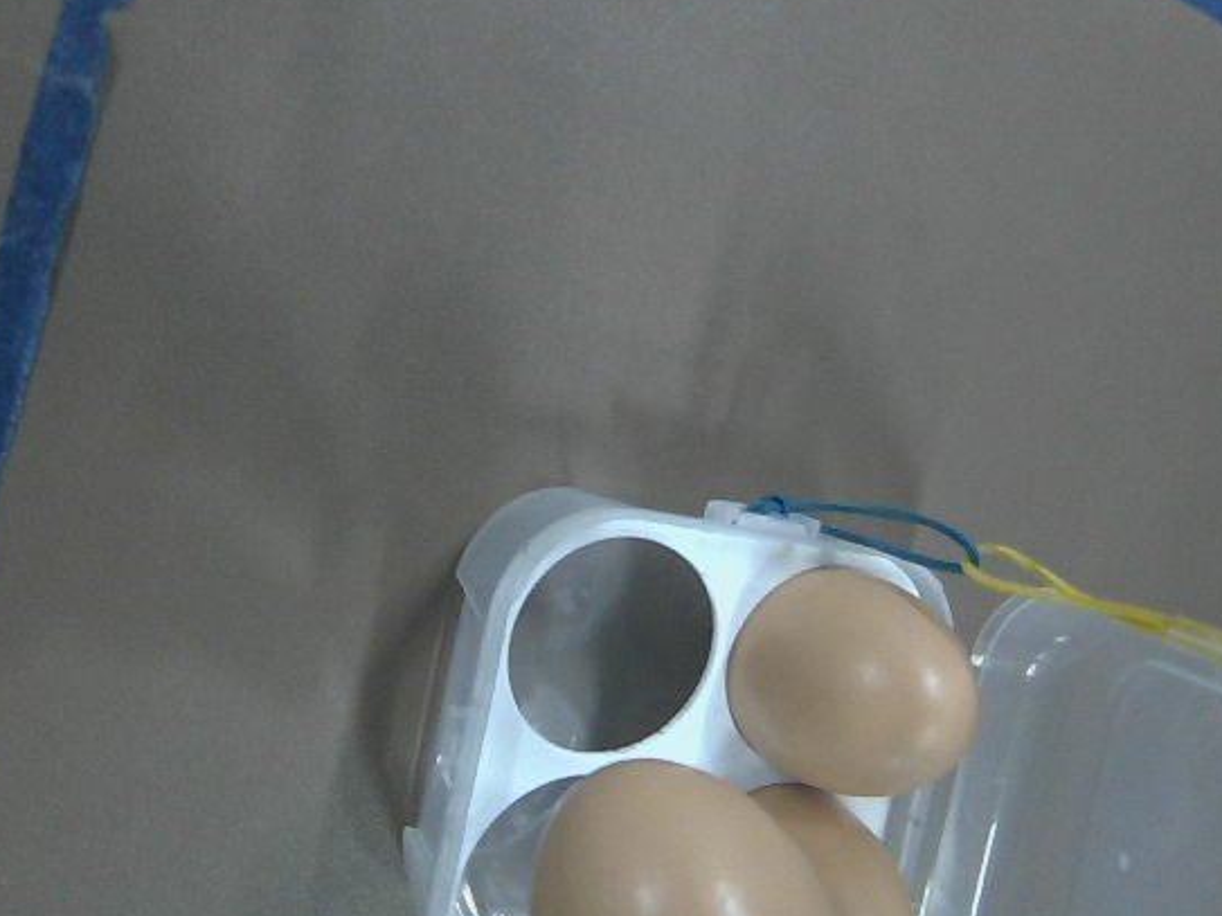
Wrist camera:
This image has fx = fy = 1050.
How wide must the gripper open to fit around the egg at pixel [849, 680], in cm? 4.7
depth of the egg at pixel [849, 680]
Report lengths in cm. 19.8
